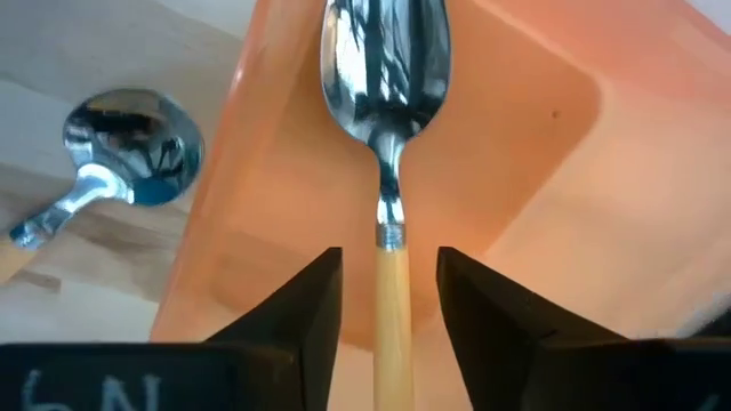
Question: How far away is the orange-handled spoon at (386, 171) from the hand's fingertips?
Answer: Looks like 3.0 centimetres.

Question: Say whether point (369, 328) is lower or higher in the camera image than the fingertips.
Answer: In the camera image, point (369, 328) appears lower than the fingertips.

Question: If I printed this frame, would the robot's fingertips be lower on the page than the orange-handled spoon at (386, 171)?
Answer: Yes.

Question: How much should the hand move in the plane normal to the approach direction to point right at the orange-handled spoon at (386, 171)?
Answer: It's 0.3 centimetres left and 2.2 centimetres up.

